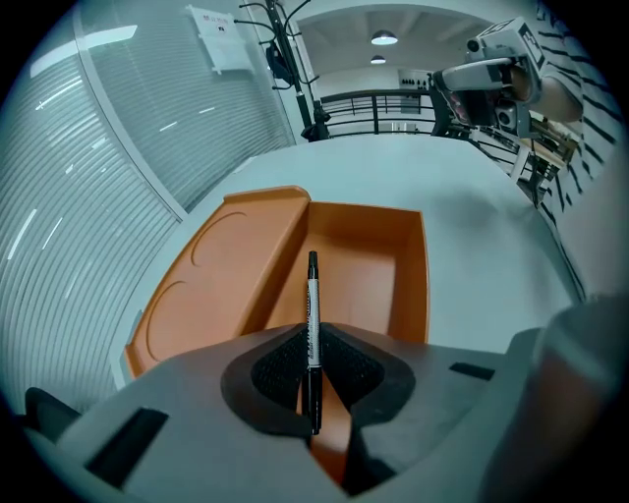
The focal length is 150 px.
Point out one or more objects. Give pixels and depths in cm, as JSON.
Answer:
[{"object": "pen", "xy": [314, 305], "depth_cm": 11.5}, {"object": "open orange box", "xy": [409, 284], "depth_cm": 12.0}]

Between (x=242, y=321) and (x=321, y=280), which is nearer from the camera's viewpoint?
(x=242, y=321)

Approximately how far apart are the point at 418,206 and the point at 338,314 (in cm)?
20.5

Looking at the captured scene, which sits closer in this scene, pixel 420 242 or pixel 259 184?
pixel 420 242

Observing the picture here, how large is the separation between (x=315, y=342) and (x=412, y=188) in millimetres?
289

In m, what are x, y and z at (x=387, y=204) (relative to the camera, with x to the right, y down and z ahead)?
(0.119, -0.076, 0.220)

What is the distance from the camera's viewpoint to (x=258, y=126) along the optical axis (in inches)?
28.62

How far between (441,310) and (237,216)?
0.251m

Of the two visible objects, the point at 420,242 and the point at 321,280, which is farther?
the point at 321,280

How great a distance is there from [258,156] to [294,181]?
18.47 inches

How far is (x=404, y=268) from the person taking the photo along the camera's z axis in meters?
0.143

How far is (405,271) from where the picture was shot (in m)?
0.139

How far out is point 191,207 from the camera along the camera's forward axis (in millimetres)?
476

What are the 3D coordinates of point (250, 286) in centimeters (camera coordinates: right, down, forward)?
(-4.8, 2.6, 10.5)

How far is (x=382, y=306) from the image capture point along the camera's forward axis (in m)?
0.130

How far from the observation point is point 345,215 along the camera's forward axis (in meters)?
0.155

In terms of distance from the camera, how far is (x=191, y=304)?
0.107m

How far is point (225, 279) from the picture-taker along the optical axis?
115 mm
